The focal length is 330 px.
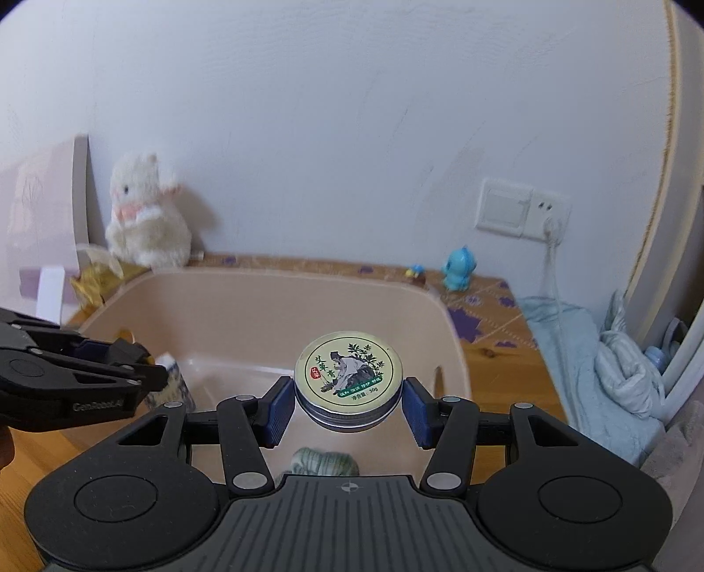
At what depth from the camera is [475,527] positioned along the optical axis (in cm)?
4.4

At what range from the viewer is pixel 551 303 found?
0.558 meters

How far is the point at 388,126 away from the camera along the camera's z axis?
438 mm

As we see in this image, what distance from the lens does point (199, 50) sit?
36.9 cm

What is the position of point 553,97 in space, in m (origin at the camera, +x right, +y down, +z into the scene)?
(0.318, -0.335, 0.365)

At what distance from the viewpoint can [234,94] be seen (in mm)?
420

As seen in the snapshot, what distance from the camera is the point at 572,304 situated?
22.29 inches

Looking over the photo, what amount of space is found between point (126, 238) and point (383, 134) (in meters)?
0.449

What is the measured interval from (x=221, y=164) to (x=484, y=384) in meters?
0.522

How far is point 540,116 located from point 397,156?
9.86 inches

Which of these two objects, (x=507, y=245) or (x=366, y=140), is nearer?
(x=366, y=140)

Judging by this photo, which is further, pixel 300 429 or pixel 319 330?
pixel 319 330

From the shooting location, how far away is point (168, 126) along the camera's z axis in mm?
449

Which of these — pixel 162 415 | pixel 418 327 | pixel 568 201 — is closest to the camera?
pixel 162 415

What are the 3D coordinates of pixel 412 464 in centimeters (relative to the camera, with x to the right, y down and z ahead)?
(5.1, 13.2, 25.5)

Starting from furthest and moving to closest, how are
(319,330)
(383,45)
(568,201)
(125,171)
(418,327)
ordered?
(568,201) → (125,171) → (383,45) → (319,330) → (418,327)

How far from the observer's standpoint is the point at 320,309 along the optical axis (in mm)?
301

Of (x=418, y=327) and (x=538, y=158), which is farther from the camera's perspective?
(x=538, y=158)

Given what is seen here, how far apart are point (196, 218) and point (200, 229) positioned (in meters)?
0.025

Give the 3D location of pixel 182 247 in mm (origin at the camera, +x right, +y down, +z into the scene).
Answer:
(-299, -109, 514)

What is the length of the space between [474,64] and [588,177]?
0.898ft

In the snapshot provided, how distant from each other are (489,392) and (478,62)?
0.461 metres

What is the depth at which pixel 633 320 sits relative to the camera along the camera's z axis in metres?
0.547
